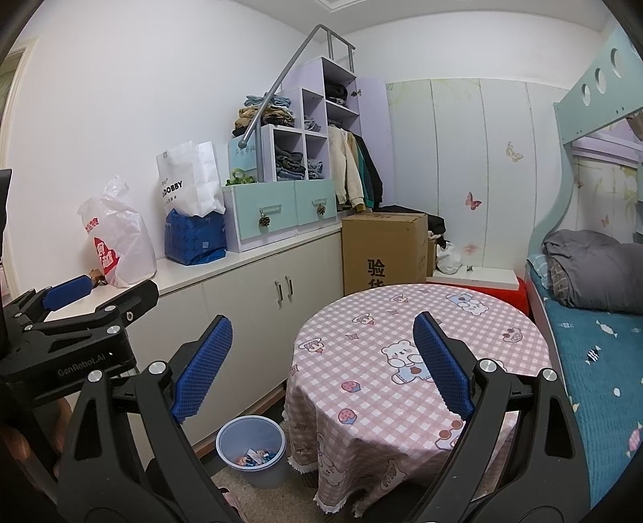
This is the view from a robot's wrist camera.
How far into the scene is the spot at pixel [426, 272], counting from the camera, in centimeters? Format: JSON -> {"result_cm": 156.3}
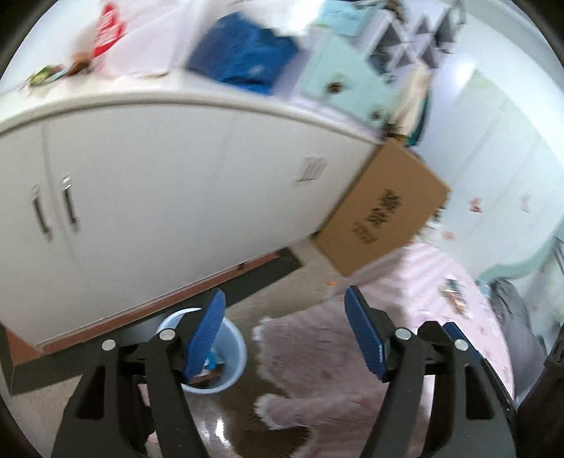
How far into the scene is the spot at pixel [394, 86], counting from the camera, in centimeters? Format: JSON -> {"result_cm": 90.9}
